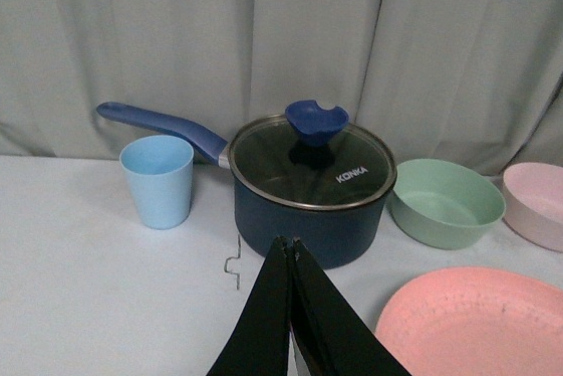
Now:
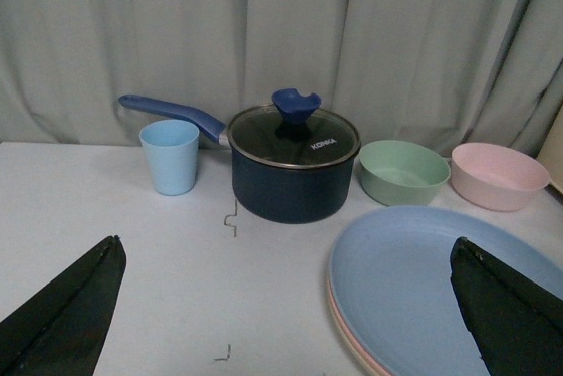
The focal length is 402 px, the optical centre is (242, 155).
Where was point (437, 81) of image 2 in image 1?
[487, 89]
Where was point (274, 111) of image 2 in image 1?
[287, 126]
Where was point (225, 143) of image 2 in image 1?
[226, 166]
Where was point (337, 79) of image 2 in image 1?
[365, 87]
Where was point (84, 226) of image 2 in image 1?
[51, 272]
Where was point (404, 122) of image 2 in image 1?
[443, 136]
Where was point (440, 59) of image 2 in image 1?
[494, 62]
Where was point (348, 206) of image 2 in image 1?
[376, 243]
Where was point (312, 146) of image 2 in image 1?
[337, 178]
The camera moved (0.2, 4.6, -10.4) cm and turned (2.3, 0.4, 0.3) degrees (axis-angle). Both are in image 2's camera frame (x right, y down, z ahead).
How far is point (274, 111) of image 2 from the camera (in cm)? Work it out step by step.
Same point in image 1: (287, 126)
Lens distortion: small
Without the rotation = (287, 126) rotated by (-2.3, -0.4, -0.3) degrees = (284, 142)
Shift in y = 142 − 111 = 31 px
Pixels from centre = 142 − 155 = -13 px
Depth = (focal length × move down − pixels from centre × move ahead) ÷ shift = (402 × 4.6 − (-13) × (-10.4)) ÷ 31 = (1849.2 − 135.2) ÷ 31 = 1714 ÷ 31 = 55.3 cm
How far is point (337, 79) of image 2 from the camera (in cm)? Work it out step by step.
Same point in image 1: (365, 87)
Lens distortion: small
Without the rotation = (365, 87) rotated by (-2.3, -0.4, -0.3) degrees = (361, 103)
Shift in x = 361 − 337 = 24 px
Pixels from centre = 361 − 242 = 119 px
Depth = (focal length × move right − pixels from centre × move ahead) ÷ shift = (402 × 0.2 − 119 × (-10.4)) ÷ 24 = (80.4 − (-1237.6)) ÷ 24 = 1318 ÷ 24 = 54.9 cm
